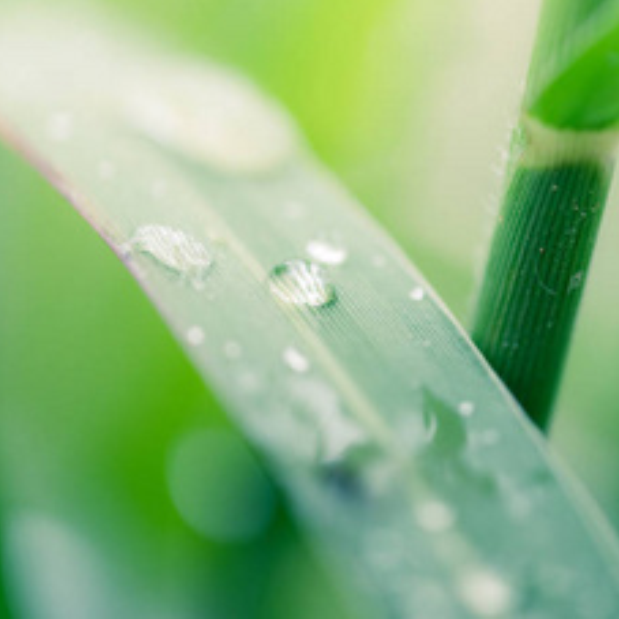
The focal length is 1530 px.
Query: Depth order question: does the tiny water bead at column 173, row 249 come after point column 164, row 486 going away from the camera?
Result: nope
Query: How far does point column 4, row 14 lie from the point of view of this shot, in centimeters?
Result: 9 cm
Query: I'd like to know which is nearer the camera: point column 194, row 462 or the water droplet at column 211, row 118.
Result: the water droplet at column 211, row 118
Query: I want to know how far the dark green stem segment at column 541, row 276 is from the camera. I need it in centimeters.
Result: 7 cm
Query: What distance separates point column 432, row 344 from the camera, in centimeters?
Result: 7 cm
